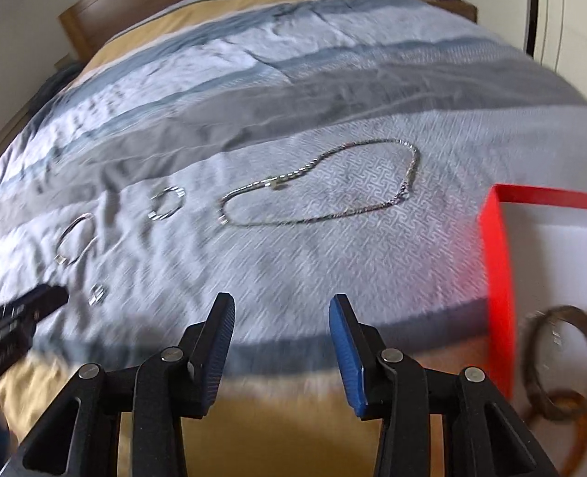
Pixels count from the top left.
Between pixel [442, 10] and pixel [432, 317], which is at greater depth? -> pixel [442, 10]
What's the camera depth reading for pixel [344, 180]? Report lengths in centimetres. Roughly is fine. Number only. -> 22
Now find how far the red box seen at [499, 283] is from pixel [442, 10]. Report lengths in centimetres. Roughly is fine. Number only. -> 80
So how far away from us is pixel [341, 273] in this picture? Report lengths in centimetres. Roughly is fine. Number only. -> 18
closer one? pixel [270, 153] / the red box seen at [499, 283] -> red box seen at [499, 283]
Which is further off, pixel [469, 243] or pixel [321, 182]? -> pixel [321, 182]
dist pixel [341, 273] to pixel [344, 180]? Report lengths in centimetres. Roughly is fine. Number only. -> 8
